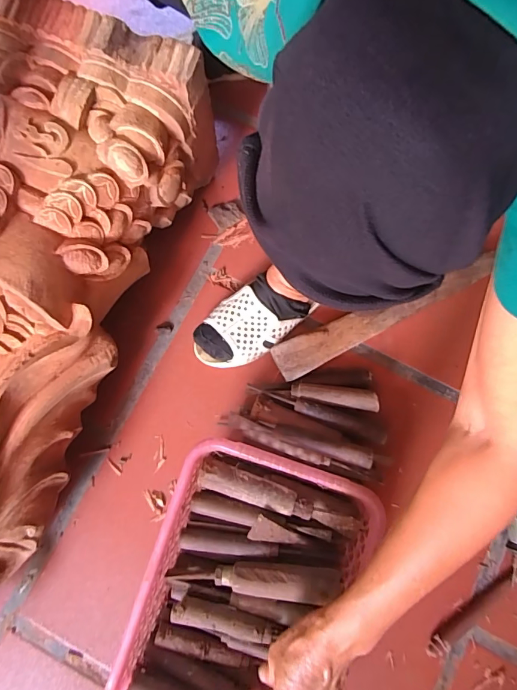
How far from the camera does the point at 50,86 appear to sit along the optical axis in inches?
15.68

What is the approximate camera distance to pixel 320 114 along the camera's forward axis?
130 millimetres

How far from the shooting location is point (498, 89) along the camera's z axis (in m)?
0.115

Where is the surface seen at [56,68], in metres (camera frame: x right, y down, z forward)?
(-0.203, -0.277, 0.401)

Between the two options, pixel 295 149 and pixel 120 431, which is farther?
pixel 120 431

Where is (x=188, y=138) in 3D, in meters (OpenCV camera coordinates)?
(-0.079, -0.232, 0.451)

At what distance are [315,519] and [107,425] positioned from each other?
29.9 cm

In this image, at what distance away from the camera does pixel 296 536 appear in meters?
0.460

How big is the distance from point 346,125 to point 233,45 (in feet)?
0.700

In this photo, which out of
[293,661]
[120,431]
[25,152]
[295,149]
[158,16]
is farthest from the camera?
[158,16]

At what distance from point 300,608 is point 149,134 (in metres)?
0.536

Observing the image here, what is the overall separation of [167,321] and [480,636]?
1.878 ft

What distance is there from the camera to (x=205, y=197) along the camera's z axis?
0.597m

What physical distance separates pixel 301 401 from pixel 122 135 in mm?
356

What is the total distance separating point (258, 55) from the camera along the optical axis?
25.6cm

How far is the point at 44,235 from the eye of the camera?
0.403m

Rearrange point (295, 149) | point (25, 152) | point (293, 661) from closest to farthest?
point (295, 149)
point (293, 661)
point (25, 152)

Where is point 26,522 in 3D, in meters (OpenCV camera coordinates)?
(-0.244, 0.186, 0.421)

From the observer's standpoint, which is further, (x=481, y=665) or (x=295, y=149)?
(x=481, y=665)

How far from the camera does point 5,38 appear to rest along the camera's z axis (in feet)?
1.320

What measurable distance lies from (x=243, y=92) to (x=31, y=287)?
45.6 cm

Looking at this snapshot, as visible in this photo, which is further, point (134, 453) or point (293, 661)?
point (134, 453)

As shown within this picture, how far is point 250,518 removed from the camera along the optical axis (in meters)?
0.467
